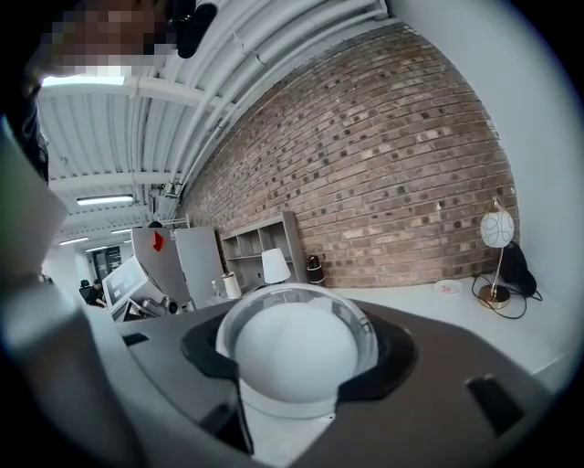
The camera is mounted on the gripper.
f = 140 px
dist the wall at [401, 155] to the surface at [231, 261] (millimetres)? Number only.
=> 1646
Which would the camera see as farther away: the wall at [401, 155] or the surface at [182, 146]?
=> surface at [182, 146]
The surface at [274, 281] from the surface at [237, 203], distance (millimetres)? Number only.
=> 1008
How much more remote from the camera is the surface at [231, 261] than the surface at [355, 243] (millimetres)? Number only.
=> 610
